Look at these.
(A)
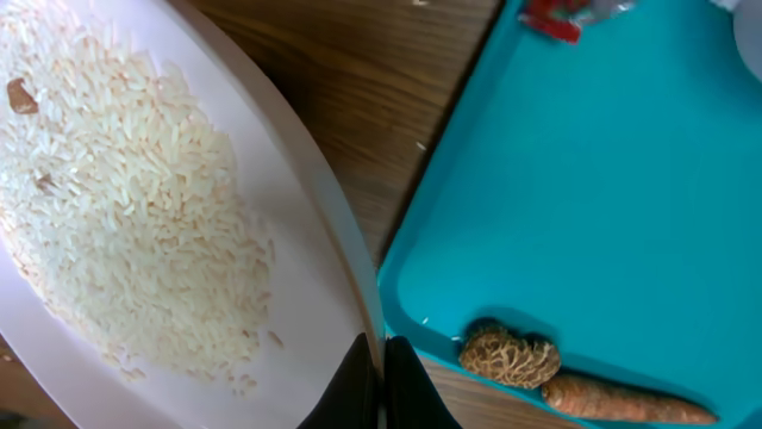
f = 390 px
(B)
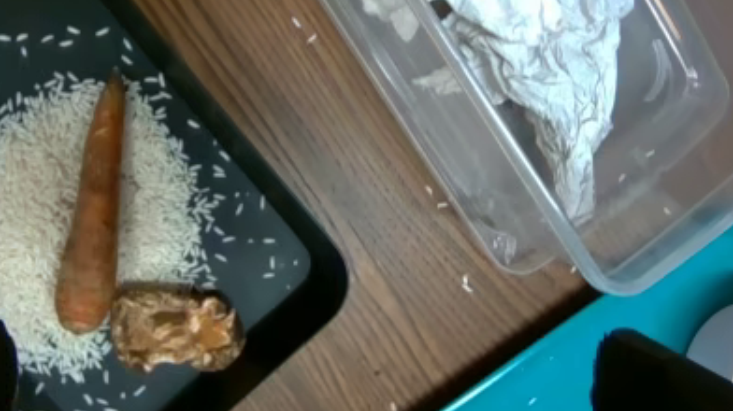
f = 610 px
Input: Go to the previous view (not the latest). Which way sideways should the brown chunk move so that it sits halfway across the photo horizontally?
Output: left
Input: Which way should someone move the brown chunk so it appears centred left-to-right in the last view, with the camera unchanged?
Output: right
